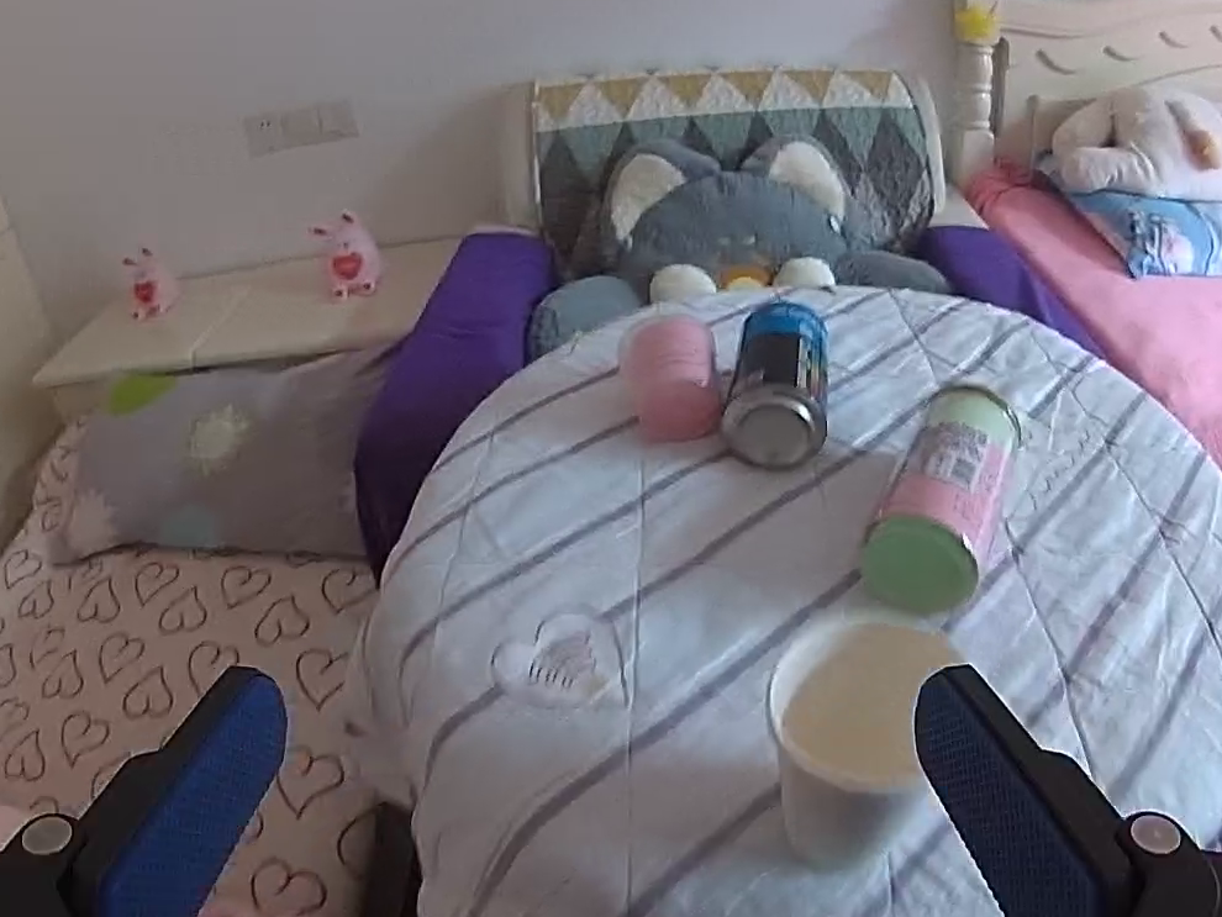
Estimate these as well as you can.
Input: Can you work out the 3D position of the plush cat relative to the camera? Please use x right, y down, z forward and give the numbers in cm.
Output: (18.5, -33.9, 106.3)
